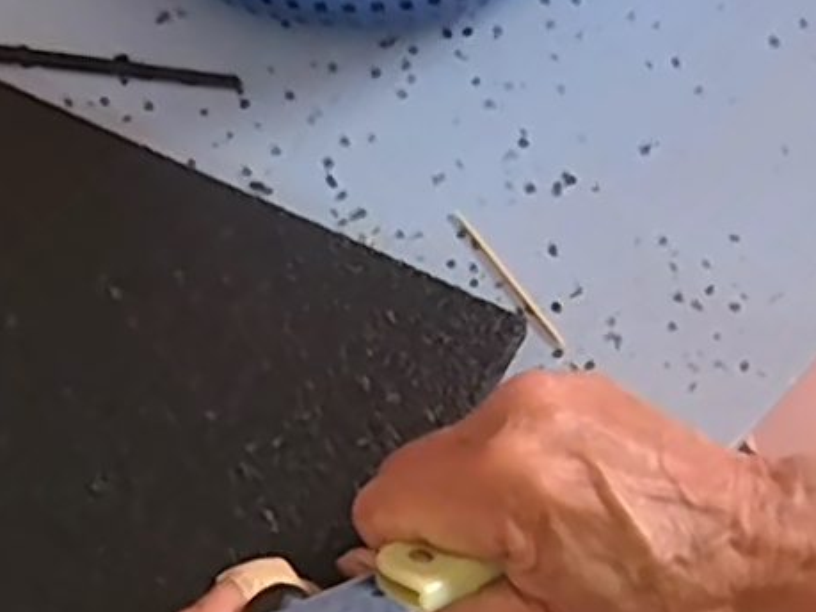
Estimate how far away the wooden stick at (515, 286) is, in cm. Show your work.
Edges: (455, 214), (566, 352)
Actual span ~ 6.0 cm
Apparent span = sqrt((566 - 455)**2 + (352 - 214)**2) = 177 px
Focal length ~ 1080 px
Depth = focal length * actual span / apparent span = 1080 * 6.0 / 177 = 36.6 cm
